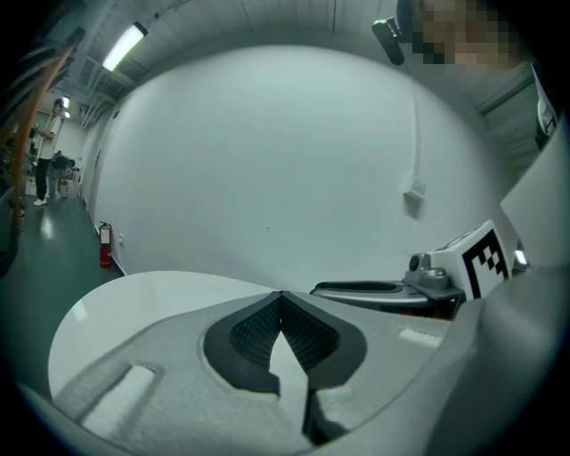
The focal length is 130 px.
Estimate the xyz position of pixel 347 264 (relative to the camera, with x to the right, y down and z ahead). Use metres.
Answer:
(0.253, 0.153, 0.490)

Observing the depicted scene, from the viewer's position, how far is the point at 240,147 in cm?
53.2

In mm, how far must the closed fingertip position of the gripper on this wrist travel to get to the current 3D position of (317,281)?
453

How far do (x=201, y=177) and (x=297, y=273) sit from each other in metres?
0.616

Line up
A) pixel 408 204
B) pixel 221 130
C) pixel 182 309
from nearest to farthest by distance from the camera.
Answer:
pixel 182 309 < pixel 408 204 < pixel 221 130

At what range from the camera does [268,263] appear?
1.749 ft

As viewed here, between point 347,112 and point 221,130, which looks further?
point 221,130

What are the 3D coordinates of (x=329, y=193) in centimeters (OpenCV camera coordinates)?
(17.3, -12.5, 48.9)

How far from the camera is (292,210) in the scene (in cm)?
51.1

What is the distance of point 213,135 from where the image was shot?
0.550 m

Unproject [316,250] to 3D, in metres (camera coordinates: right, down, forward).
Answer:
(0.127, 0.094, 0.505)

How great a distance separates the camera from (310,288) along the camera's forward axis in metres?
0.514

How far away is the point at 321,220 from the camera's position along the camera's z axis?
0.498m

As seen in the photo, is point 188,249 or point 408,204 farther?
point 188,249

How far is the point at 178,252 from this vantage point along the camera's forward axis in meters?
0.605

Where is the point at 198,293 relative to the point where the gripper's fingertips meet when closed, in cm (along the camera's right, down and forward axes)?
(-25.0, 13.7, 21.0)

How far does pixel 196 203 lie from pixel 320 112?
70.5cm

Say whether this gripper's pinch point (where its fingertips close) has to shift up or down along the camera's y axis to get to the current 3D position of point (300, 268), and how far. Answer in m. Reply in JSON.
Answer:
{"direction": "down", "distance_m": 0.114}

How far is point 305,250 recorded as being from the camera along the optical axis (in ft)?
1.675

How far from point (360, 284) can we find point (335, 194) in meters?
0.396

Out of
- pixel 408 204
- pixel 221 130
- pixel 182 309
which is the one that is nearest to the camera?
pixel 182 309

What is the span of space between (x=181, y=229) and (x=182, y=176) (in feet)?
0.907

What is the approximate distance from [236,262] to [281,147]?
0.522 meters

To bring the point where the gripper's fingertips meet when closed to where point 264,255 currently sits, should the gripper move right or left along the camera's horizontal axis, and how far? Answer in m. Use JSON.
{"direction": "left", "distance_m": 0.088}

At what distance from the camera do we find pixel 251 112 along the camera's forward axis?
519 millimetres

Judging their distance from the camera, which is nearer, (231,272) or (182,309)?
(182,309)

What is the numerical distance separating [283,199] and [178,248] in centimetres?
60.5
